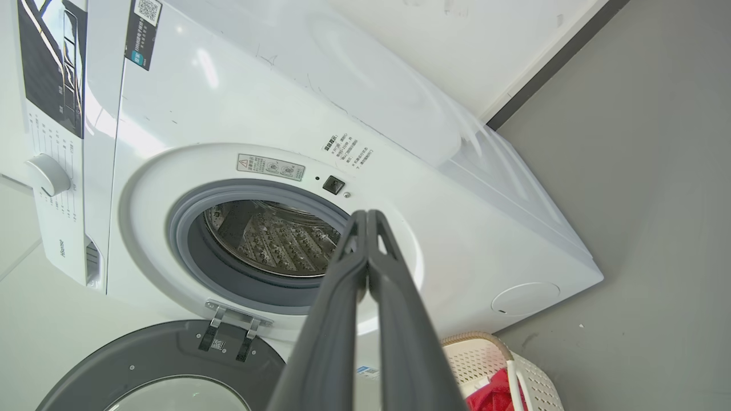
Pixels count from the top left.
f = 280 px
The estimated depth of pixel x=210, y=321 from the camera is 57cm.
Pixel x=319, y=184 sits 37cm from the camera.
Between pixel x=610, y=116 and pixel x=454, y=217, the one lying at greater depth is pixel x=610, y=116.
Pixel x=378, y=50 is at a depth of 61cm.
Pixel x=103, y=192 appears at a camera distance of 38cm.
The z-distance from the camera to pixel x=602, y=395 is 41cm.
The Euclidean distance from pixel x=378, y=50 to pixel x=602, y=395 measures 74cm.
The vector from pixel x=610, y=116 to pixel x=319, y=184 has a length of 67cm.
